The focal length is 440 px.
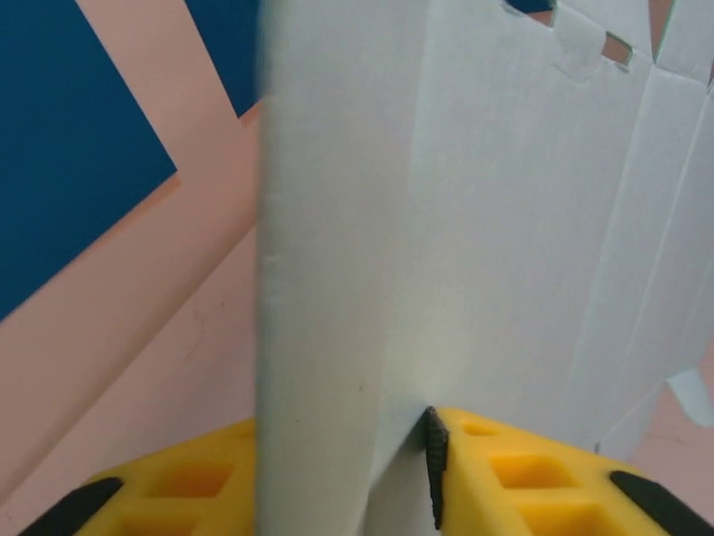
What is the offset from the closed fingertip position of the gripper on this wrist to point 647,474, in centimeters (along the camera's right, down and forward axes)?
(19.2, 10.3, 19.6)

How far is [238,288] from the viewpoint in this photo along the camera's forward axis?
0.539 meters

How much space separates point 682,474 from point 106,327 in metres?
0.521

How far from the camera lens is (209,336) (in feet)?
1.615

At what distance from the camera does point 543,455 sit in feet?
0.228

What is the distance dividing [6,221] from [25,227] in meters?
0.015

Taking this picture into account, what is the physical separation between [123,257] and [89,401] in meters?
0.157

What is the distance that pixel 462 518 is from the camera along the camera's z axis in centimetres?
6.3

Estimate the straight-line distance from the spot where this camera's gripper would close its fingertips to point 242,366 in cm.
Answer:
38.0

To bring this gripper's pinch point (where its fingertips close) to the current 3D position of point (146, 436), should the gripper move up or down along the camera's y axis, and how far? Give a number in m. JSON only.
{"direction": "down", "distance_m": 0.127}

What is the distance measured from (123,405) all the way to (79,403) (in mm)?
47

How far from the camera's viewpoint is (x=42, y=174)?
1.311ft

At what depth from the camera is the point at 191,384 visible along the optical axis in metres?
0.448

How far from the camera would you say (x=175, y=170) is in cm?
52.0

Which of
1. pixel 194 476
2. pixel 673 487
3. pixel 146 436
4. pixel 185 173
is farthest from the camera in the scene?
pixel 185 173

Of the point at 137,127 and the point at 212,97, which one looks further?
the point at 212,97

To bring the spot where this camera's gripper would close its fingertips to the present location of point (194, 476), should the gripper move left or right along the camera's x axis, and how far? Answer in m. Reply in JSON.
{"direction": "left", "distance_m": 0.028}

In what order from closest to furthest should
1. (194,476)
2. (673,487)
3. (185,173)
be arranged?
(194,476) < (673,487) < (185,173)

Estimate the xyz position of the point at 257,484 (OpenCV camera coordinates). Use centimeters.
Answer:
(-1.4, 3.1, 6.2)

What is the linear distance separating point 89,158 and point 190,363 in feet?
0.762

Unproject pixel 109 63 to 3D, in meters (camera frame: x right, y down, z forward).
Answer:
(-0.250, -0.206, 0.438)

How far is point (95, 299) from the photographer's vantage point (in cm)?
45.4

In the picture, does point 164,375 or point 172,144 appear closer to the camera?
point 164,375

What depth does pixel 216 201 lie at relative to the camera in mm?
578

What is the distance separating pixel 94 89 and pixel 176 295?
24.1cm

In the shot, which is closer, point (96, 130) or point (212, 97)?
point (96, 130)

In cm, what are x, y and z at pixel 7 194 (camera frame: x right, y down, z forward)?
(-30.5, -6.3, 37.8)
